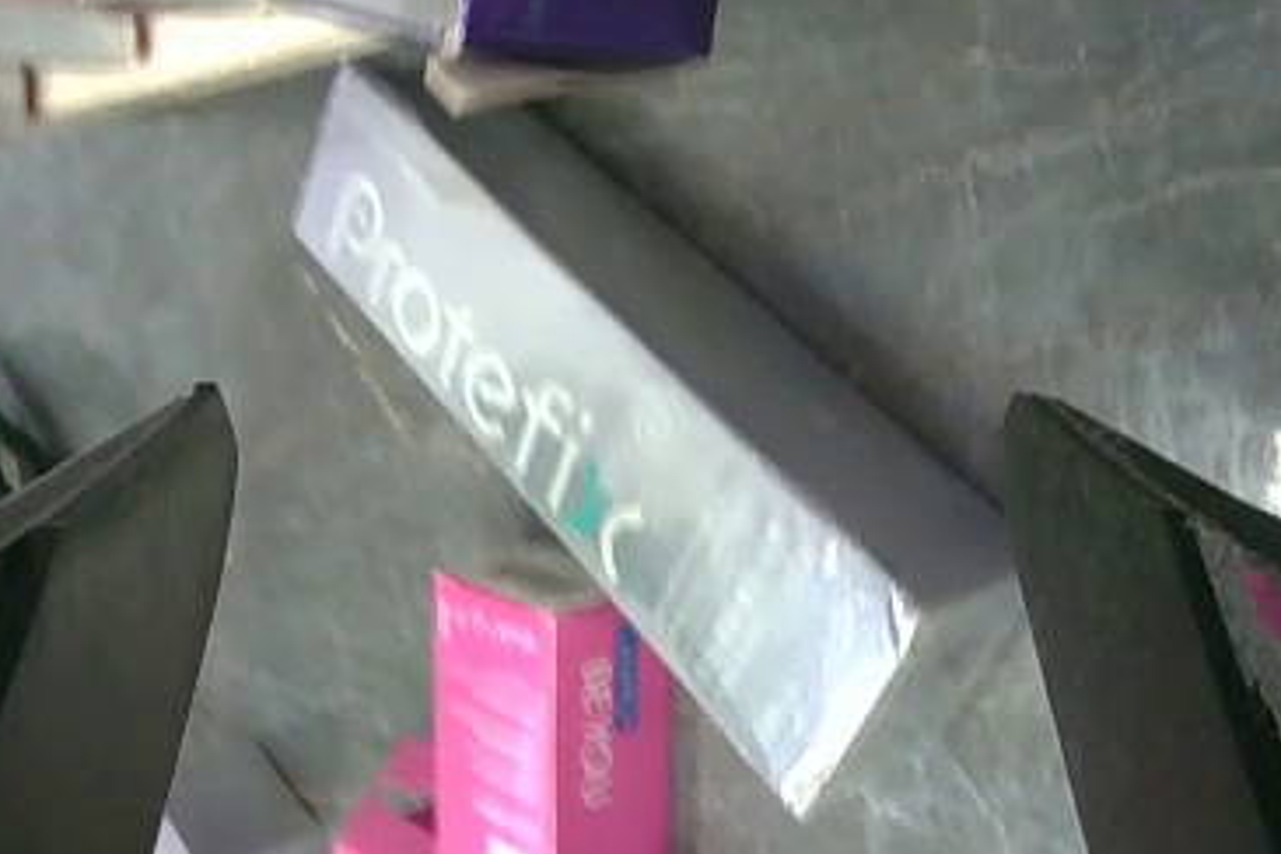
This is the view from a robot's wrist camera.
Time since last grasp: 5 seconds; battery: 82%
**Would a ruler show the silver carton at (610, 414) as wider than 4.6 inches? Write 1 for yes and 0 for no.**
0

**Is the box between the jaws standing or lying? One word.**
Lying

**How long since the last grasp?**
5 seconds

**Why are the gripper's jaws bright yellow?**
The gripper's jaws are not yellow; they are dark, nearly black.

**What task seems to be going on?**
Picking up a box

